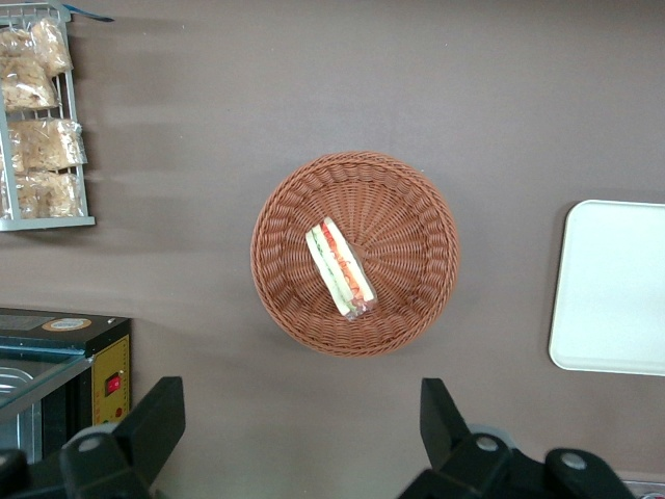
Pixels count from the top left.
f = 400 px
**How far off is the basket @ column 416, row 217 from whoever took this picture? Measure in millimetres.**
599 millimetres

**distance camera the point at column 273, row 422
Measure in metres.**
0.664 metres

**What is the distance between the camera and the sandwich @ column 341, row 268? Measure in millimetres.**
529 millimetres

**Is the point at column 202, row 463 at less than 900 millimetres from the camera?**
Yes

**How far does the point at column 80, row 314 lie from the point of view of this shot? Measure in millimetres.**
644 millimetres

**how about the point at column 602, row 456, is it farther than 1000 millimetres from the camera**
No

